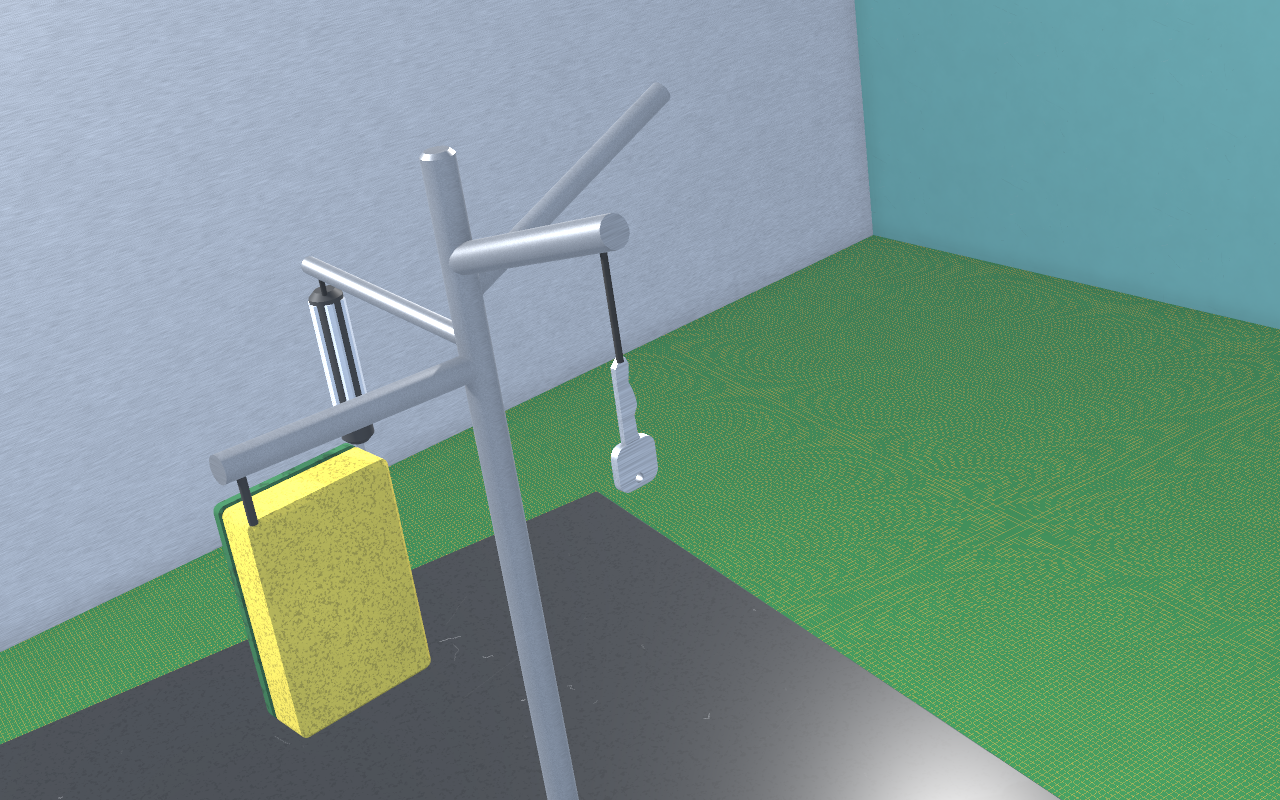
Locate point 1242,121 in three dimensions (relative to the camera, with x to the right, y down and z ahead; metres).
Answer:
(1.175, -0.543, 3.234)

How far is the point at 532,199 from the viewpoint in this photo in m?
3.41

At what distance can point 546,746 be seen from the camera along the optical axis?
75.2cm

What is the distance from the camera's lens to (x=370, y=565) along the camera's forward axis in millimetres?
662

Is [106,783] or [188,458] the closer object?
[106,783]

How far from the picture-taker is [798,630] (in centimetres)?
107.1

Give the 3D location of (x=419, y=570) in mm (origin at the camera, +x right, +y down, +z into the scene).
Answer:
(-160, 124, 1206)

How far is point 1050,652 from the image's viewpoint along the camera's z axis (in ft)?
8.12

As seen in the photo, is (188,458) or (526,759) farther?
(188,458)

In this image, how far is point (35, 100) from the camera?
2693mm

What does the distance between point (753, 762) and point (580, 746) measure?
4.22 inches

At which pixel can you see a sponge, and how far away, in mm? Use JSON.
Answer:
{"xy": [325, 587], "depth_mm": 650}

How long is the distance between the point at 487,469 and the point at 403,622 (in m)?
0.07

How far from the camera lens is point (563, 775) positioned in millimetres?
760

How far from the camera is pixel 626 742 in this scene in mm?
990

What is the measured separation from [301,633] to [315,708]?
0.04 m

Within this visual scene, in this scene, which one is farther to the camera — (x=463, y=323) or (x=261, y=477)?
(x=261, y=477)

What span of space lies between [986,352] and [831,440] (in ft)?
1.54
